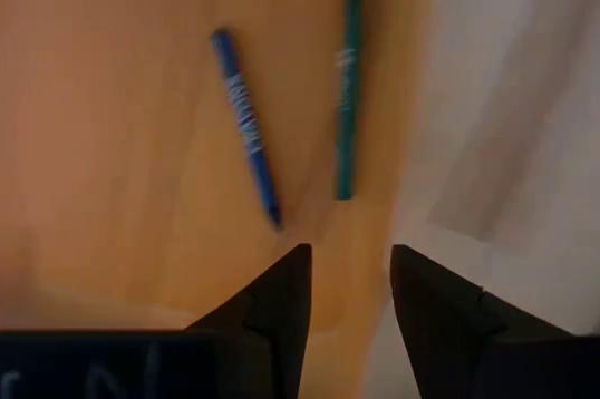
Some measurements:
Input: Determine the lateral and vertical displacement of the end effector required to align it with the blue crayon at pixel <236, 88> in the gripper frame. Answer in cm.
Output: Left by 4.7 cm; up by 4.9 cm
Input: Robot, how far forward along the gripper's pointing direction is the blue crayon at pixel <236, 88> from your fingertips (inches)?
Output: ~2.4 in
